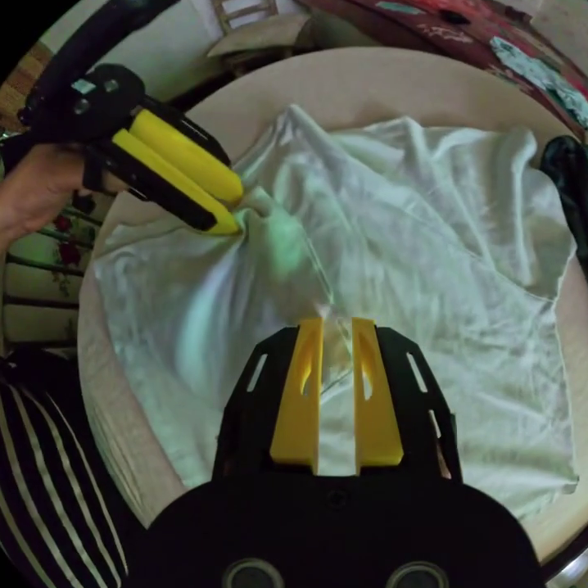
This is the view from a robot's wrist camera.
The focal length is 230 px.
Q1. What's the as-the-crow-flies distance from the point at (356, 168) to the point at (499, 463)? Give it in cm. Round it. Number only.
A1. 31

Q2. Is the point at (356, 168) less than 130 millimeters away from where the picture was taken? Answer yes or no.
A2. No

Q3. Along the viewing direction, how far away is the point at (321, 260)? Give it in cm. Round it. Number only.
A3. 17

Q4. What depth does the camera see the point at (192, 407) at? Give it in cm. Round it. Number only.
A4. 19

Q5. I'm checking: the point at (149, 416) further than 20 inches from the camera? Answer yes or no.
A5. No

